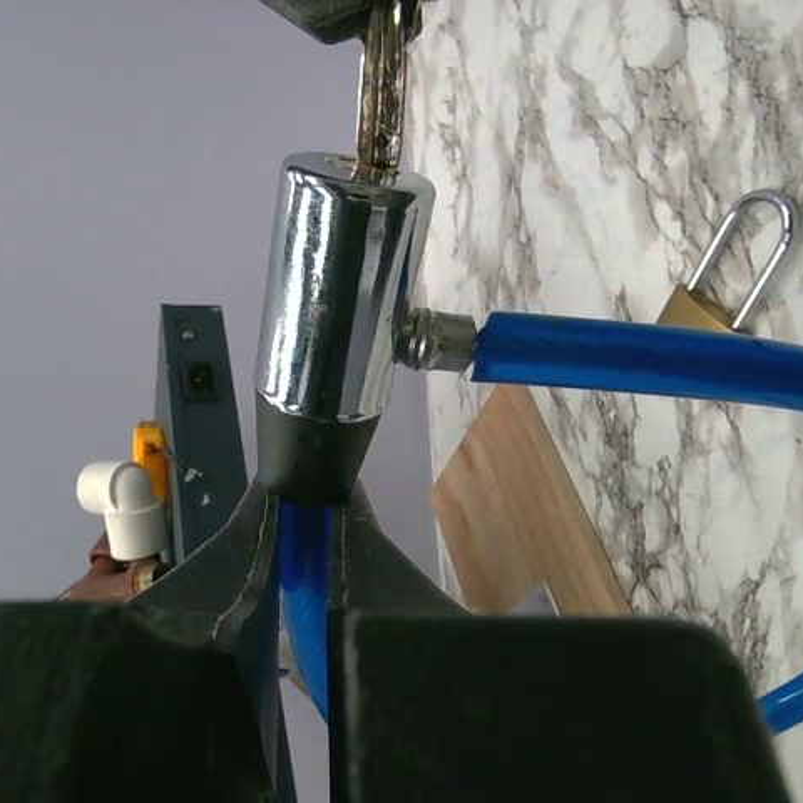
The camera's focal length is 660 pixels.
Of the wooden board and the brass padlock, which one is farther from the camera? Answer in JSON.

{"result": "wooden board"}

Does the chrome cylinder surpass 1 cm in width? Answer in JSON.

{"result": true}

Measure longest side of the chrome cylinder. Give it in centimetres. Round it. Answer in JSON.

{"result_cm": 4}

